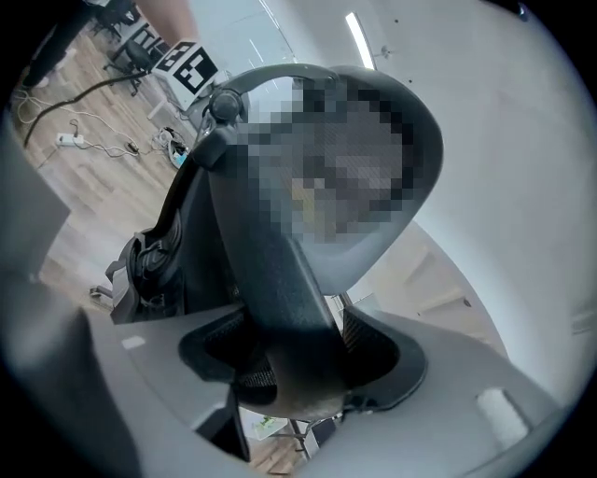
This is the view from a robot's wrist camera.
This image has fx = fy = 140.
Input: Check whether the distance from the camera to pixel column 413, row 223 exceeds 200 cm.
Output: No.
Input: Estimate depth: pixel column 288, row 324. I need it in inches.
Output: Depth: 3.8 in.
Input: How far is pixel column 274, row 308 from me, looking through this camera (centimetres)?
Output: I'd say 9.8 cm.
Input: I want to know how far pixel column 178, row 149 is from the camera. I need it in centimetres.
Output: Depth: 125.3 cm.
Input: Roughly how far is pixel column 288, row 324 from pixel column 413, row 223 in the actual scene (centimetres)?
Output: It comes to 192.5 cm.
